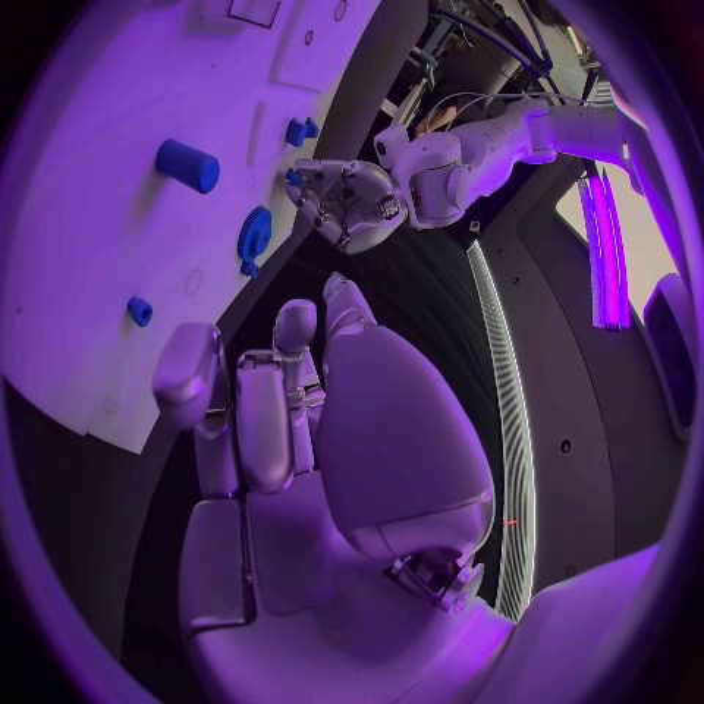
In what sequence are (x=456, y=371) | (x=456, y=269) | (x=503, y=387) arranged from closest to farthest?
(x=456, y=371) < (x=503, y=387) < (x=456, y=269)

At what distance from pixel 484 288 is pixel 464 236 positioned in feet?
2.723

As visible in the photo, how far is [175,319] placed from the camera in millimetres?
142

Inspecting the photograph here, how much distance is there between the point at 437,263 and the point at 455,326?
60.3cm

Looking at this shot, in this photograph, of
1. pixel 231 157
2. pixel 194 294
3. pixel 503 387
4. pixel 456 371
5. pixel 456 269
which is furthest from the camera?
pixel 456 269

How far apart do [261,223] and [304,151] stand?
0.121 metres

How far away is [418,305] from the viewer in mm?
1275

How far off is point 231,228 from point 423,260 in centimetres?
170.7

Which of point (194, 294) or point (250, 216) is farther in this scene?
point (250, 216)

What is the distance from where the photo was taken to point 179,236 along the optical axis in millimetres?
107

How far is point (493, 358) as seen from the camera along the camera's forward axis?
1780 millimetres

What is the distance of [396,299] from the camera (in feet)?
3.806

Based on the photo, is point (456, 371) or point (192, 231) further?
point (456, 371)

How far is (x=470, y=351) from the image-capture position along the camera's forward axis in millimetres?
1486

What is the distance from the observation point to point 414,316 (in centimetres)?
120.7

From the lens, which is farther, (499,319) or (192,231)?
(499,319)

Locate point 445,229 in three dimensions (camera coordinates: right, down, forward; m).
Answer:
(1.423, -1.422, 2.457)

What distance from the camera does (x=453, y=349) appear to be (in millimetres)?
1332

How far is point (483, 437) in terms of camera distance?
1182 millimetres

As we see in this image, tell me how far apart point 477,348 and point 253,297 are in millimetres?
1869

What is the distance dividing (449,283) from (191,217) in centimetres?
202.9

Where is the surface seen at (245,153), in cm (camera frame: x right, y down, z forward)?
(-9.2, -14.3, 12.9)

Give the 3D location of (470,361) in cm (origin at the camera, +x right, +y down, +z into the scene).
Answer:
(99.8, 6.7, 142.1)
